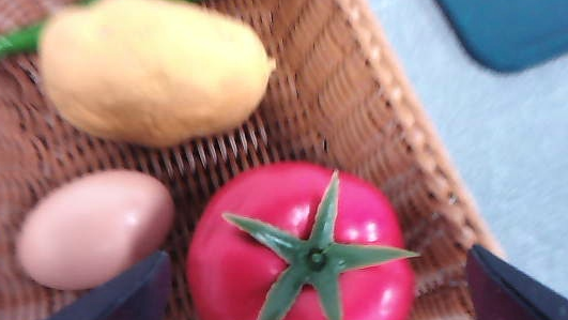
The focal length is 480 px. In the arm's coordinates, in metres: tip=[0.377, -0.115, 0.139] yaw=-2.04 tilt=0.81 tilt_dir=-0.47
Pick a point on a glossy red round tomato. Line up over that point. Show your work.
Glossy red round tomato: at (303, 273)
Where the gripper would land: (323, 284)
Gap right in the image ≈ -0.006 m
Gap up in the image ≈ 0.004 m
Image right, in the arm's axes = (cos(yaw), sin(yaw)) = (cos(-2.04), sin(-2.04)) = (-0.452, -0.892)
Image up, in the arm's axes = (-sin(yaw), cos(yaw)) = (0.892, -0.452)
Move = gap right × image right + gap up × image up = -0.006 × (-0.452, -0.892) + 0.004 × (0.892, -0.452) = (0.006, 0.004) m
Goal = tip + move = (0.377, -0.115) + (0.006, 0.004) = (0.383, -0.111) m
Length of the move = √(0.006² + 0.004²) = 0.007 m
Lined up already (within 0.02 m)? 0.007 < 0.02, so yes
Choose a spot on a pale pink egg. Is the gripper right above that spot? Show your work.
Pale pink egg: at (93, 228)
Where the gripper would land: (323, 284)
Gap right in the image ≈ -0.089 m
Gap up in the image ≈ 0.027 m
Image right, in the arm's axes = (cos(yaw), sin(yaw)) = (cos(-2.04), sin(-2.04)) = (-0.452, -0.892)
Image up, in the arm's axes = (-sin(yaw), cos(yaw)) = (0.892, -0.452)
Move = gap right × image right + gap up × image up = -0.089 × (-0.452, -0.892) + 0.027 × (0.892, -0.452) = (0.064, 0.067) m
Goal = tip + move = (0.377, -0.115) + (0.064, 0.067) = (0.441, -0.048) m
Length of the move = √(0.064² + 0.067²) = 0.093 m
Lined up (within 0.02 m)? 0.093 ≥ 0.02, so no
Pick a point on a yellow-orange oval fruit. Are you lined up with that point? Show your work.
Yellow-orange oval fruit: at (151, 66)
Where the gripper would land: (323, 284)
Gap right in the image ≈ -0.068 m
Gap up in the image ≈ 0.085 m
Image right, in the arm's axes = (cos(yaw), sin(yaw)) = (cos(-2.04), sin(-2.04)) = (-0.452, -0.892)
Image up, in the arm's axes = (-sin(yaw), cos(yaw)) = (0.892, -0.452)
Move = gap right × image right + gap up × image up = -0.068 × (-0.452, -0.892) + 0.085 × (0.892, -0.452) = (0.107, 0.022) m
Goal = tip + move = (0.377, -0.115) + (0.107, 0.022) = (0.484, -0.093) m
Length of the move = √(0.107² + 0.022²) = 0.109 m
Lined up (within 0.02 m)? 0.109 ≥ 0.02, so no
